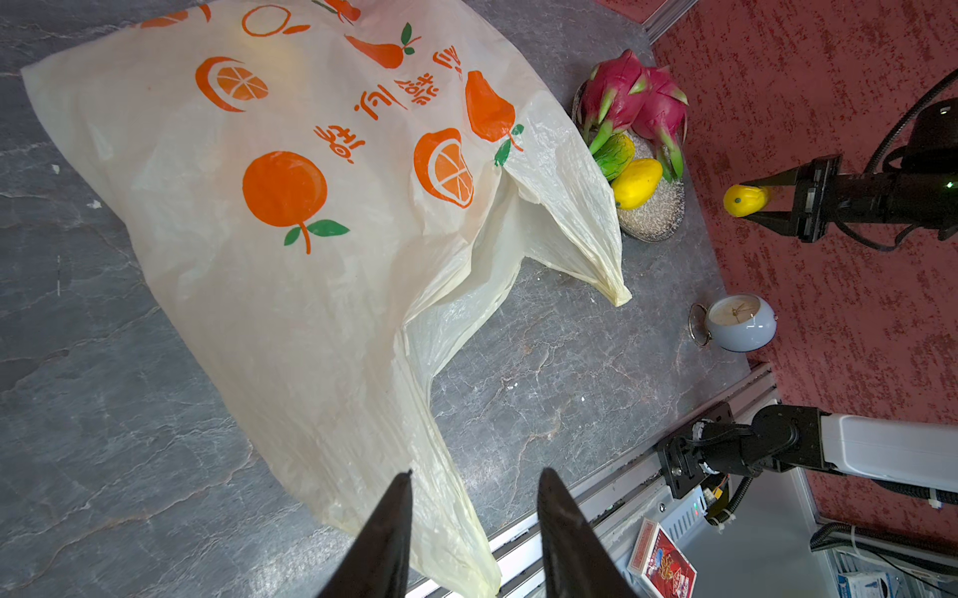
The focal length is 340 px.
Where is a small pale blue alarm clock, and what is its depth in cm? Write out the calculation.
Location: (740, 316)
Edges: (732, 295), (732, 351)
Span in pixels = 351 - 295 = 56 px
Actual span ≈ 8.5 cm
Depth = focal length · actual span / span in pixels = 340 · 8.5 / 56 = 51.6 cm
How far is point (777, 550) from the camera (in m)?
0.55
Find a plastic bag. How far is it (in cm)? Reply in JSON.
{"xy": [334, 158], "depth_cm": 19.4}
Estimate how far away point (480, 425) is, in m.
0.34
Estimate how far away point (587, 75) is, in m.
0.57
